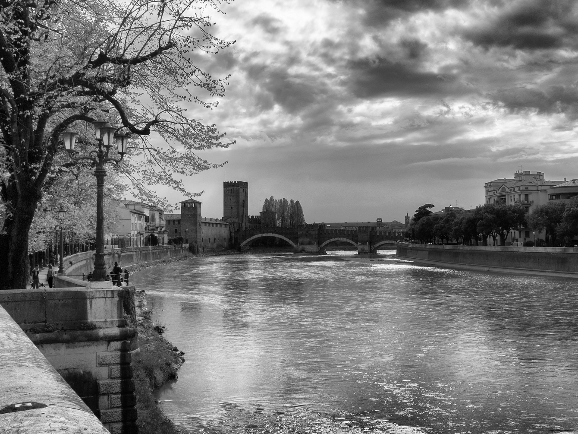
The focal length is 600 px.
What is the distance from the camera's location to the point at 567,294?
3540 centimetres

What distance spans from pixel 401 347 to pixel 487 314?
9463 millimetres

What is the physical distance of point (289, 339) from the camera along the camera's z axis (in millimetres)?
21117

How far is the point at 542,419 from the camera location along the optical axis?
12.3 meters

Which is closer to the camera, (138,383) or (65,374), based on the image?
(65,374)

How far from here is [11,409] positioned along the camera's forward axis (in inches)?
108

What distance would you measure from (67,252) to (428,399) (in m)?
51.0

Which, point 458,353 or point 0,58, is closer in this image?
point 0,58

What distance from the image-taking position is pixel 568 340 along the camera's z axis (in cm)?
2060

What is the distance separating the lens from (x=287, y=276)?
53683 mm

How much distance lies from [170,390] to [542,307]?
21648mm

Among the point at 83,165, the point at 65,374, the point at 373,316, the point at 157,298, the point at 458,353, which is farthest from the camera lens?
the point at 157,298

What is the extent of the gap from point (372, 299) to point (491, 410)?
20.6m

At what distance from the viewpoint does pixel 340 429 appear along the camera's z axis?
11.9 metres

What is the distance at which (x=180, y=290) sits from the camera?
4036cm

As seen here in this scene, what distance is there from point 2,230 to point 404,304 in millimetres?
22194

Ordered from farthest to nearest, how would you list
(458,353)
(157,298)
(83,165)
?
1. (157,298)
2. (458,353)
3. (83,165)

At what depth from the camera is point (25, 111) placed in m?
11.8

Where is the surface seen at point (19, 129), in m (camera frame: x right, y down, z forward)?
(-5.47, -1.77, 12.25)

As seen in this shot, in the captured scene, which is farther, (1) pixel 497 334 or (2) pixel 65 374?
(1) pixel 497 334

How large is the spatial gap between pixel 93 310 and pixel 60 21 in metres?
7.39

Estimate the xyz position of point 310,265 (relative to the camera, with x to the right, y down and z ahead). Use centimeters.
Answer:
(262, 596, 7308)

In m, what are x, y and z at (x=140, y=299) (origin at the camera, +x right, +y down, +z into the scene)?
(-6.89, 3.84, 27.87)
